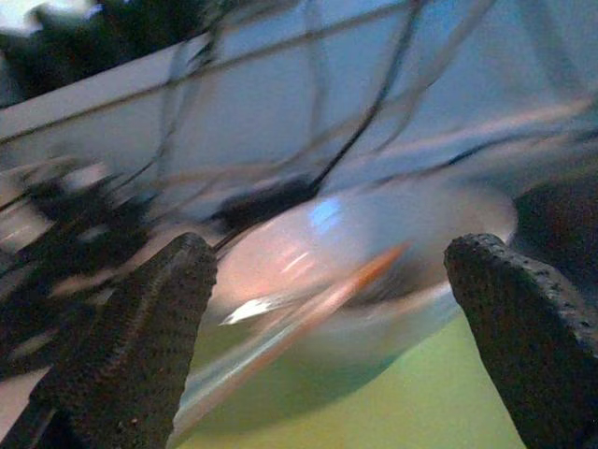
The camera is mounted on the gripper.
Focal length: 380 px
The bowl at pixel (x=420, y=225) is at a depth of 24.8cm.
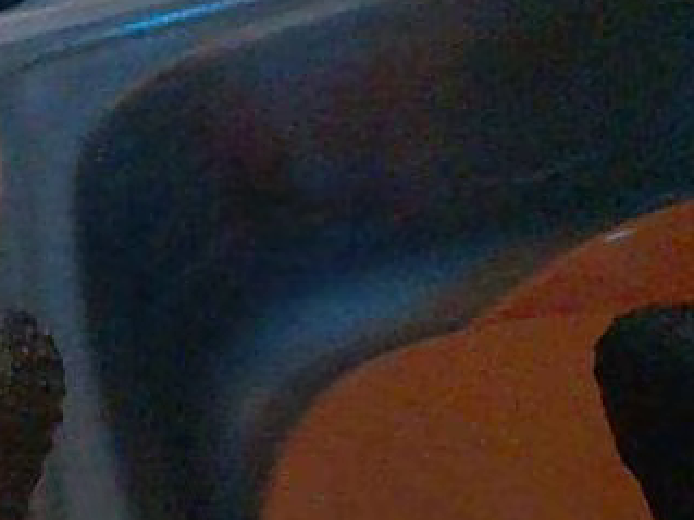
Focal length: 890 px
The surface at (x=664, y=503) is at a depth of 9.3cm.
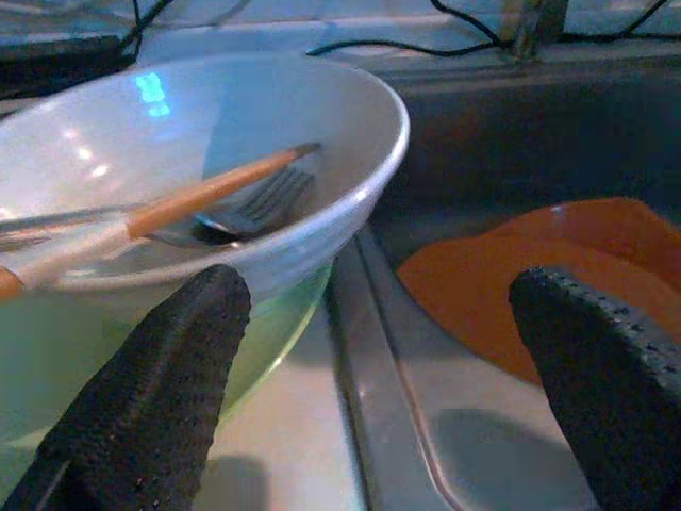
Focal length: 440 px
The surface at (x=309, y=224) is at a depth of 11.3cm.
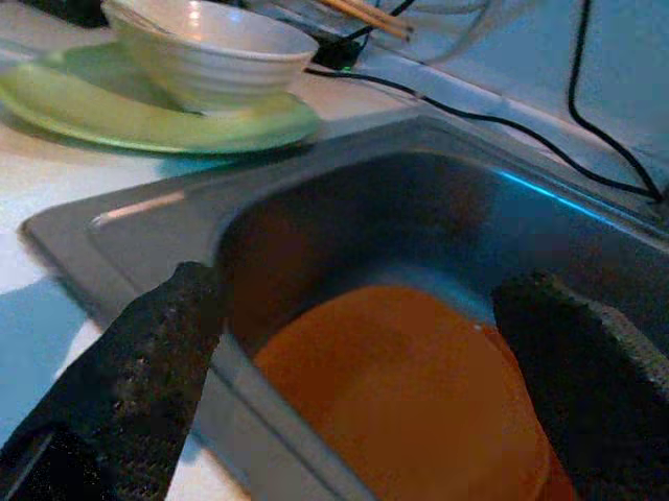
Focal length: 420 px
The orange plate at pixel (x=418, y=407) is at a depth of 29.4cm.
